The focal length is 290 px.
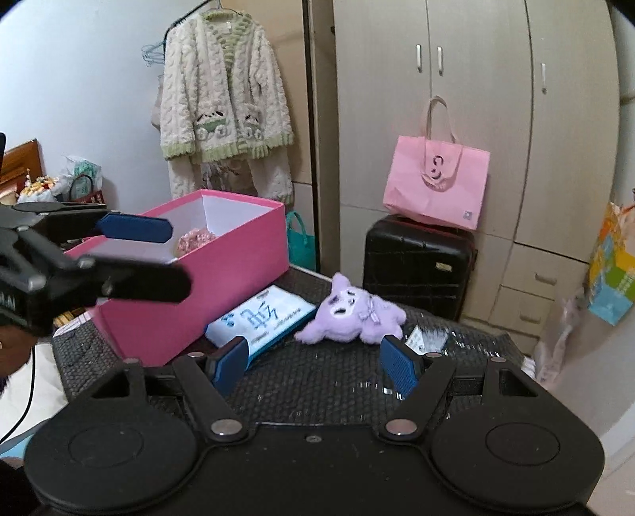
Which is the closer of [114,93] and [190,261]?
[190,261]

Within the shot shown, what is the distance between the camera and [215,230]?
0.540 m

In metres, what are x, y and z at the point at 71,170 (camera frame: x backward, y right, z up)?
(-0.971, -1.125, 0.490)

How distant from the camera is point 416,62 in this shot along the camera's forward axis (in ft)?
2.478

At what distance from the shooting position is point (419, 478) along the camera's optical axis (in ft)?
0.131

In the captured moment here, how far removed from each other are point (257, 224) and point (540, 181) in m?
0.924

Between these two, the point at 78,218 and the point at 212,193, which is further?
the point at 212,193

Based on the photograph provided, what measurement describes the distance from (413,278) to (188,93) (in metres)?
1.013

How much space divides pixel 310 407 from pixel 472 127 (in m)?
0.949

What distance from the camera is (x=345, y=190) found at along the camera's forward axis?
1.144m

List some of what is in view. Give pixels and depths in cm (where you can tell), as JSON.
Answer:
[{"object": "small silver sachet", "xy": [429, 339], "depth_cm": 31.6}, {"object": "blue-and-white packet", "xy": [263, 317], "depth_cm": 35.4}, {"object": "purple plush toy", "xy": [351, 315], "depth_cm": 32.4}, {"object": "black mesh desk", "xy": [341, 381]}, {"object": "pink box", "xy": [190, 293]}]

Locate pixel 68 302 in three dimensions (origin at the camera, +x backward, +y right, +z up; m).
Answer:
(-0.084, -0.092, -0.010)

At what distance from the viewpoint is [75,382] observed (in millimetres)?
259

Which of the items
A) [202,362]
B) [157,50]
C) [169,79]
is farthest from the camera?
[157,50]

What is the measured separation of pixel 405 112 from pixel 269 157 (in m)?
0.646

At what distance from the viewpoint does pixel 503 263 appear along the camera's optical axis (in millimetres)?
931

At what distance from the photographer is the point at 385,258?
3.087ft

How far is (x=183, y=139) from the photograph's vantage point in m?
0.894
